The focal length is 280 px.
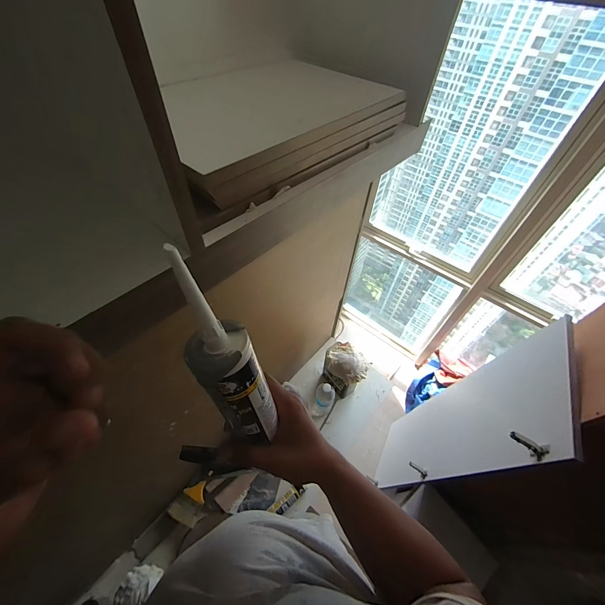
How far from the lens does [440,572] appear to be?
1.012ft

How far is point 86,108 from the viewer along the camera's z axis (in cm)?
41.6

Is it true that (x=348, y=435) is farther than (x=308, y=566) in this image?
Yes

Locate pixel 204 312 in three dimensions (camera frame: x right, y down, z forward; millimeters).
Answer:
(-69, 7, 198)

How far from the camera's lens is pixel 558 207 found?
116.3cm

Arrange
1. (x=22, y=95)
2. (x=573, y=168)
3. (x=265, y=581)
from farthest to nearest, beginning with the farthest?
(x=573, y=168), (x=22, y=95), (x=265, y=581)

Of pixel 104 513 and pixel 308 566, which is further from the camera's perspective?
pixel 104 513

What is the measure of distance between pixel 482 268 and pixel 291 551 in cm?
159.6

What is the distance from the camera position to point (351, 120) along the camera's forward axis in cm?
53.6

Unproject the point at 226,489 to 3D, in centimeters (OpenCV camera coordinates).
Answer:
(-28.9, 70.7, 106.6)

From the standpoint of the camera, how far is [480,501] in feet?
4.341

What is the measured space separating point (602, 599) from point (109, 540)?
1819 millimetres

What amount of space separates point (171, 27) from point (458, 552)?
1.917 meters

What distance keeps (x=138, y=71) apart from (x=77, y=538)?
1116mm

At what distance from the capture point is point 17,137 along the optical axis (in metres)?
0.349

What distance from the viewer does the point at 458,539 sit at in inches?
47.95

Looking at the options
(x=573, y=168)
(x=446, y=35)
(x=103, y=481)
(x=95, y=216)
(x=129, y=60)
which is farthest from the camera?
(x=573, y=168)

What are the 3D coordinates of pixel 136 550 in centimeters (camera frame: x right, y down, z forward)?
(-55.9, 83.5, 95.1)

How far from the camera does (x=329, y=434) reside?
47.98 inches

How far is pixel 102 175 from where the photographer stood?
1.519 ft

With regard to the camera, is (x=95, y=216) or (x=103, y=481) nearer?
(x=95, y=216)

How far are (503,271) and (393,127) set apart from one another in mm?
1165

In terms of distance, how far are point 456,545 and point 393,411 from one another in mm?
846
